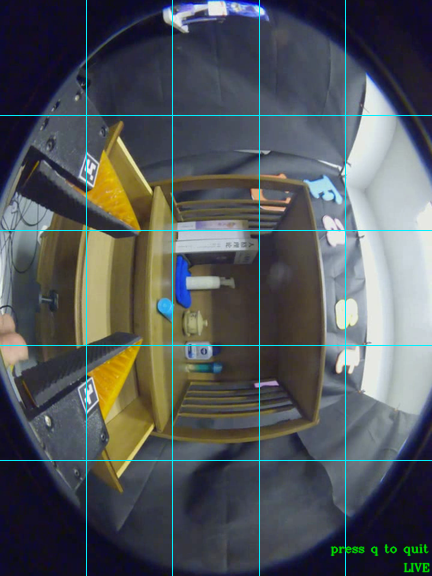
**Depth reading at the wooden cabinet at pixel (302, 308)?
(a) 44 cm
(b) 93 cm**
a

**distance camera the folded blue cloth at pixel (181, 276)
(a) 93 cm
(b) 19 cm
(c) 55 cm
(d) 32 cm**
c

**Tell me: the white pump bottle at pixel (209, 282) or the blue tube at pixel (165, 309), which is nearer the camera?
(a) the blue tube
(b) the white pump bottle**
a

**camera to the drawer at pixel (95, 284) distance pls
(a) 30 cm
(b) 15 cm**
a

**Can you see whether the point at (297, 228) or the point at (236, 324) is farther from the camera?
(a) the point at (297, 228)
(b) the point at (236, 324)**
b

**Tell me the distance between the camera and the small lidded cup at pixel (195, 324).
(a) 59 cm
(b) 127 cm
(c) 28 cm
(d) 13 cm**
a

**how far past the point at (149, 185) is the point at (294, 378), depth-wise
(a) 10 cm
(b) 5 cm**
a

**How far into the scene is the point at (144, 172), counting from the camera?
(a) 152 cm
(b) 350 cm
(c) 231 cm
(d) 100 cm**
d

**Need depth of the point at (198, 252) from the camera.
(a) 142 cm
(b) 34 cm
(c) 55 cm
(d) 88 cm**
c

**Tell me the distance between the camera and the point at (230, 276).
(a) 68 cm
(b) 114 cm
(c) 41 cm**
a

